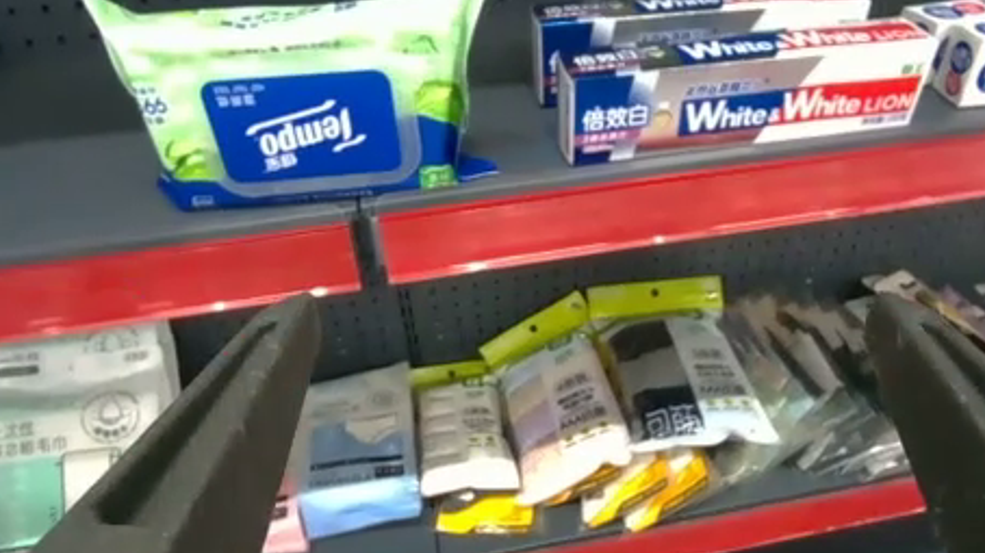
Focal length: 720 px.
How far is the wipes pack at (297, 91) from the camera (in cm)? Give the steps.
Real span: about 16.9 cm
Endpoints: (135, 98), (464, 85)
Apparent span = sqrt((464 - 135)^2 + (98 - 85)^2) = 329 px
Distance = focal length * real span / apparent span = 720 * 16.9 / 329 = 37.0 cm
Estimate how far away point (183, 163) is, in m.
0.394
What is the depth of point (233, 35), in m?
0.356
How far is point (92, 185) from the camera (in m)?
0.442
